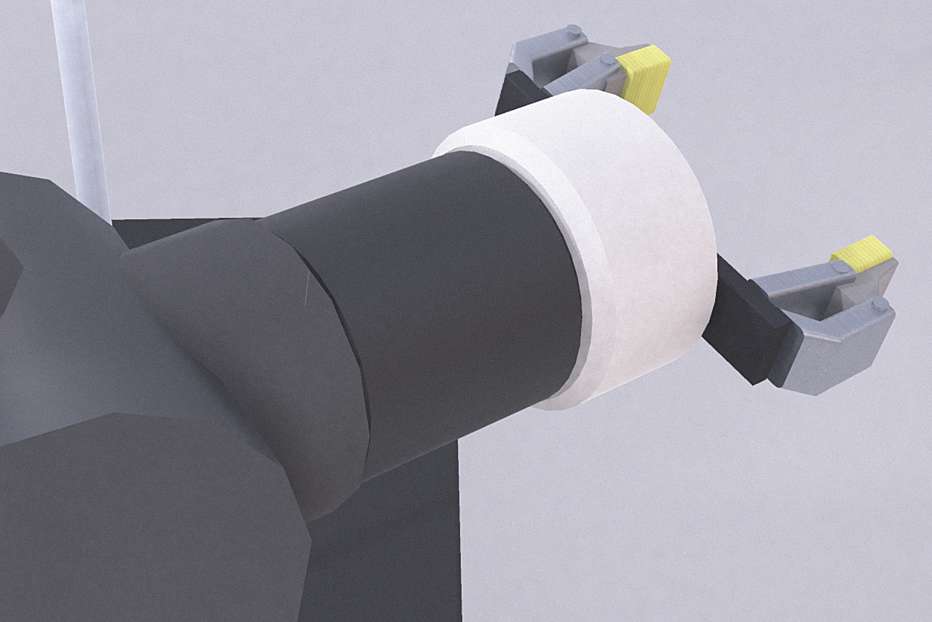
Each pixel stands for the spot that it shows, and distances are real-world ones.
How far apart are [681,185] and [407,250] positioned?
80 millimetres

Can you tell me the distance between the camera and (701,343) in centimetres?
202.5

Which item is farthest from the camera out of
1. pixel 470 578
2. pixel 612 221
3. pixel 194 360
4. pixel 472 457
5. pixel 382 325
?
pixel 472 457

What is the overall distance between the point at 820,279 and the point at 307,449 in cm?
15.6

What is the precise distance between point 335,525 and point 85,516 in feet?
1.421

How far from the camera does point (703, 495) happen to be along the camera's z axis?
183.0 cm

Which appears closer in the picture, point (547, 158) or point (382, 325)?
point (382, 325)

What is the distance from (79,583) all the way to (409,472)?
1.488ft

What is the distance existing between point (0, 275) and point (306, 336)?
6.9 centimetres

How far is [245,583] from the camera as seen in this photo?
42.4 centimetres

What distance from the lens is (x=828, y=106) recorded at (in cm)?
242.6

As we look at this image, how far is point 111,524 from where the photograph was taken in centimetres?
40.0

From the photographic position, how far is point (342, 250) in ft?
1.543

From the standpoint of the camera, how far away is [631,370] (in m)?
0.522

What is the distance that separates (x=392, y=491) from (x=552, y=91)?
31.1cm

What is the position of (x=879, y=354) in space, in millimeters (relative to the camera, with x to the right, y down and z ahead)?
(406, 43, 2008)

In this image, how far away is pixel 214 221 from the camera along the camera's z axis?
484mm

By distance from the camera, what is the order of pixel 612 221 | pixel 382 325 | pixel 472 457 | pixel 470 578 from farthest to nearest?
pixel 472 457, pixel 470 578, pixel 612 221, pixel 382 325

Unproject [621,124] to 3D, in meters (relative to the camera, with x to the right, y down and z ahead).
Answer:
(0.039, -0.047, 0.519)

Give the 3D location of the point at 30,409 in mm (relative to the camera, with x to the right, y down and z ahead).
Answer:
(-83, 19, 387)

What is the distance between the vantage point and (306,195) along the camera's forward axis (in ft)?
7.433
